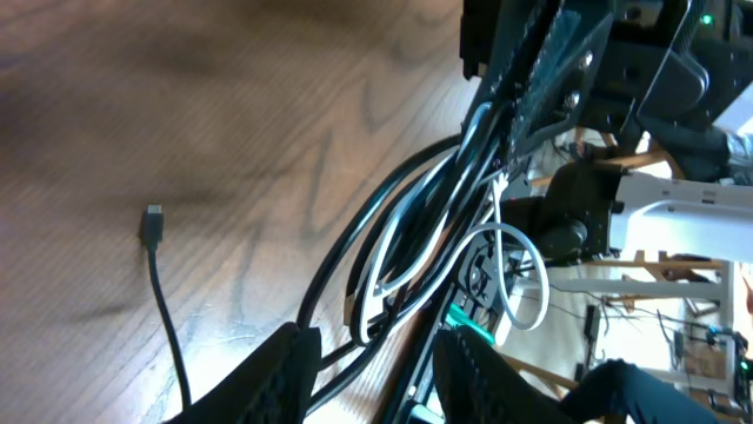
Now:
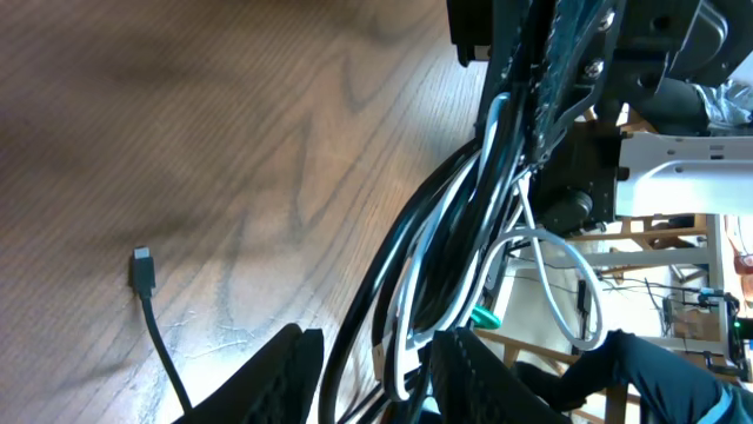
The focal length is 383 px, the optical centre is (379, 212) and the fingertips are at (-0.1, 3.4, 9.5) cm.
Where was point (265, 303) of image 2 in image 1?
[273, 303]
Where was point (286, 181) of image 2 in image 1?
[303, 192]
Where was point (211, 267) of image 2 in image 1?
[229, 265]
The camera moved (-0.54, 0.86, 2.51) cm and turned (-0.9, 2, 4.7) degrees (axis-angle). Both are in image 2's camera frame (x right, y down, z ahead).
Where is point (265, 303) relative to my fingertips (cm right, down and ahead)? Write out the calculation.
Match in image 1: (273, 303)
Lens distortion: small
Corrected for the turn = (273, 303) rotated by (0.9, -2, -4.7) degrees = (267, 307)
Shift in y = 307 - 303 = 4 px, too small to triangulate
Depth ≈ 29.2 cm
Right of the camera = (x - centre x) · depth / focal length = (265 - 379) · 29.2 / 383 = -8.7 cm
Down from the camera = (y - centre y) · depth / focal length = (303 - 212) · 29.2 / 383 = 6.9 cm
From the fingertips = (right, down, depth) - fingertips = (-8.7, 6.9, 29.2) - (-0.1, 3.4, 9.5) = (-8.6, 3.5, 19.7) cm
Between the fingers? no
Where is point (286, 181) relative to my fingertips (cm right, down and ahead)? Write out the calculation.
Match in image 1: (303, 192)
Lens distortion: small
Corrected for the turn = (303, 192) rotated by (0.9, -2, -4.7) degrees = (287, 193)
Shift in y = 193 - 181 = 12 px
Pixels from centre = 193 - 212 = -19 px
Depth = (focal length · move down - pixels from centre · move ahead) / shift = (383 · 0.86 - (-19) · 2.51) / 12 = (329.38 - (-47.69)) / 12 = 377.07 / 12 = 31.4 cm
Right of the camera = (x - centre x) · depth / focal length = (286 - 379) · 31.4 / 383 = -7.6 cm
Down from the camera = (y - centre y) · depth / focal length = (181 - 212) · 31.4 / 383 = -2.5 cm
From the fingertips = (right, down, depth) - fingertips = (-7.6, -2.5, 31.4) - (-0.1, 3.4, 9.5) = (-7.5, -5.9, 21.9) cm
Between the fingers? no
